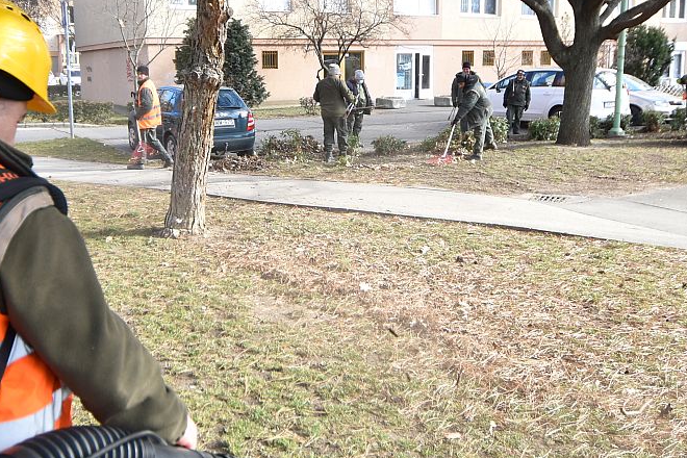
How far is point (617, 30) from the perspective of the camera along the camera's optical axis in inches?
583

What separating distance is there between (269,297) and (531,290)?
6.41ft

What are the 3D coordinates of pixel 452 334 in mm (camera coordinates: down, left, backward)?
(657, -652, -5202)

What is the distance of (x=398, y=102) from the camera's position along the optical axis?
110 ft

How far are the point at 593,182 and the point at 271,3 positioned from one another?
2140 cm

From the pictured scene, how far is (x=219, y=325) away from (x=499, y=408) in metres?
1.95

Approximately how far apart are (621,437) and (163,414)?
9.36 feet

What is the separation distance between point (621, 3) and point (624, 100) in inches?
195

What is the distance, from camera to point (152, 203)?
31.9 feet

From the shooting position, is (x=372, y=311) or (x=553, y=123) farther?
(x=553, y=123)

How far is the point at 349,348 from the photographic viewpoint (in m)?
4.96

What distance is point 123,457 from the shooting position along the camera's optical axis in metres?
1.39

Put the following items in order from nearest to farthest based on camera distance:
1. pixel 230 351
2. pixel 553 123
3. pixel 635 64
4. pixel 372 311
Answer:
pixel 230 351 < pixel 372 311 < pixel 553 123 < pixel 635 64

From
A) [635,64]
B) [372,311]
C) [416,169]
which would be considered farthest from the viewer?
[635,64]

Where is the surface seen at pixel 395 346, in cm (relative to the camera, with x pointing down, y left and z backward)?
(71, -28, -501)

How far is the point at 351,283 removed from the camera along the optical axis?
6.35m

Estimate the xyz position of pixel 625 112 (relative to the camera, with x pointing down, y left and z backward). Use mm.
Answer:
(-2988, -6937, -21015)

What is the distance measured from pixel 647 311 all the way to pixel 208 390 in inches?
123

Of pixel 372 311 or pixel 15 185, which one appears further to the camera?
pixel 372 311

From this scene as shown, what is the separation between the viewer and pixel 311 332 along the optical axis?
5225 mm

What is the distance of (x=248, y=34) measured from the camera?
28.2 metres

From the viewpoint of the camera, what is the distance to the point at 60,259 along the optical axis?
1348 mm

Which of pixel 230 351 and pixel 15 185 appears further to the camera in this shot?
pixel 230 351
